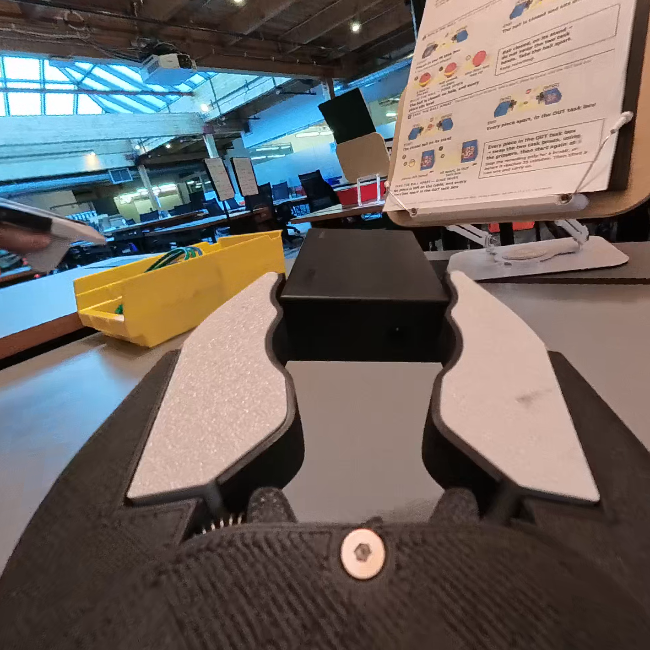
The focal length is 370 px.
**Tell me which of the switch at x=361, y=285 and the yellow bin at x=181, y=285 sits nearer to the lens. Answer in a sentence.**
The switch is closest.

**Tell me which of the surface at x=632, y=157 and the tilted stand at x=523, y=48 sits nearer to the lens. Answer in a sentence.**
The surface at x=632, y=157 is closest.

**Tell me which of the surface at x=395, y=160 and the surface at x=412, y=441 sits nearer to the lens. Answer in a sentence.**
The surface at x=412, y=441 is closest.

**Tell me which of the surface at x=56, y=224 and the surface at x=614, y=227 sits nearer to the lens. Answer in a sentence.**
The surface at x=56, y=224 is closest.

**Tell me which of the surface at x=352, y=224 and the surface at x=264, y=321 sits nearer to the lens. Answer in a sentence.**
The surface at x=264, y=321 is closest.

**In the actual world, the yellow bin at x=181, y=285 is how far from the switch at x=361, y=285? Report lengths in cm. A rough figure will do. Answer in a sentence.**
My estimate is 49 cm.

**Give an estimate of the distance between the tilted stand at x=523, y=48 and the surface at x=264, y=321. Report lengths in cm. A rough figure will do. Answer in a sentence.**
That's roughly 50 cm.

